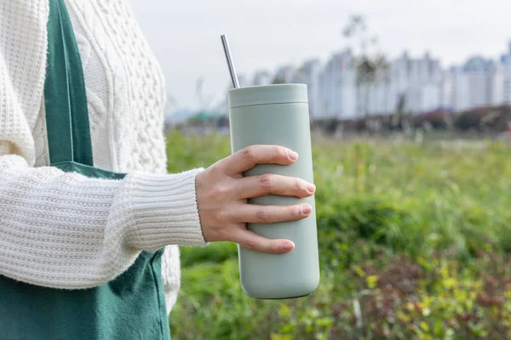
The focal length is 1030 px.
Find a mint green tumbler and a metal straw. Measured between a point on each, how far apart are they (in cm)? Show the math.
Mint green tumbler: pixel (290, 133), depth: about 90.9 cm
Metal straw: pixel (230, 61), depth: about 99.1 cm
Gap in the image plane: about 9.2 cm
Depth gap = 99.1 - 90.9 = 8.2 cm
Straight-line distance = sqrt(gap in the image plane^2 + depth gap^2) = sqrt(9.2^2 + 8.2^2) = 12.3 cm
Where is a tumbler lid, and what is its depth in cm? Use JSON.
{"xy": [266, 95], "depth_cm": 90.0}
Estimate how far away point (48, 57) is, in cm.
99.8
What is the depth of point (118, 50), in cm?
108.6
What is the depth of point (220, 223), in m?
0.907
